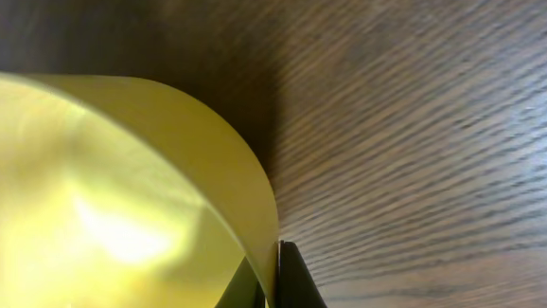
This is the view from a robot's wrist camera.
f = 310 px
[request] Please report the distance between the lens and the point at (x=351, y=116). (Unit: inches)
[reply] Maybe 3.6 inches.
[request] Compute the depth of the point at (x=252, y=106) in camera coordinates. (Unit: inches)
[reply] Depth: 3.9 inches.
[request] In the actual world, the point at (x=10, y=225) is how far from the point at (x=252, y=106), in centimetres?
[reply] Around 10.8 centimetres, point to point.
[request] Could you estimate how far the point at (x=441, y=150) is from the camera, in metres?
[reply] 0.089 metres.
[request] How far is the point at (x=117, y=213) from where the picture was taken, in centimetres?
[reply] The point at (x=117, y=213) sits about 13.3 centimetres away.
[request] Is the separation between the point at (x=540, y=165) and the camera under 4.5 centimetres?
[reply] Nope.
